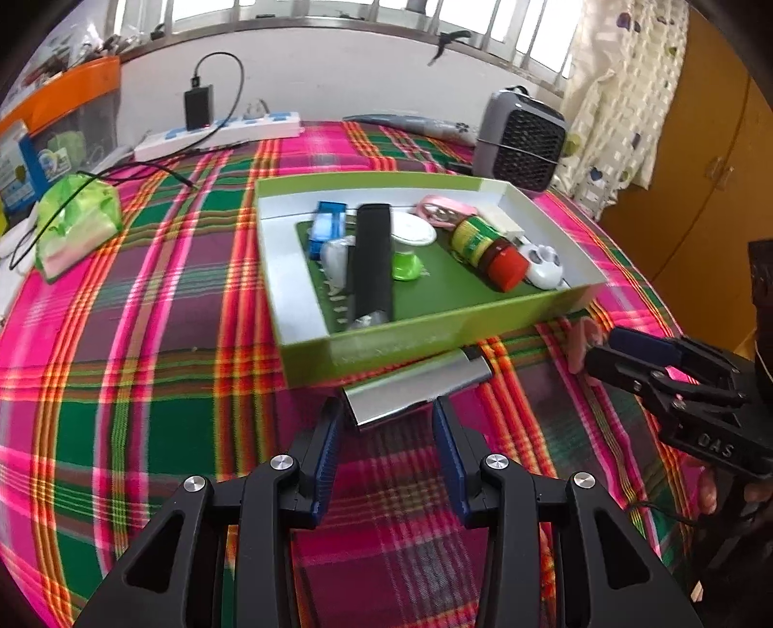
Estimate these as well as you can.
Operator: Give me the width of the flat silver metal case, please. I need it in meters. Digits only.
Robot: 0.018
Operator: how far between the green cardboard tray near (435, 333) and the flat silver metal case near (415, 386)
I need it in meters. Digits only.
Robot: 0.026
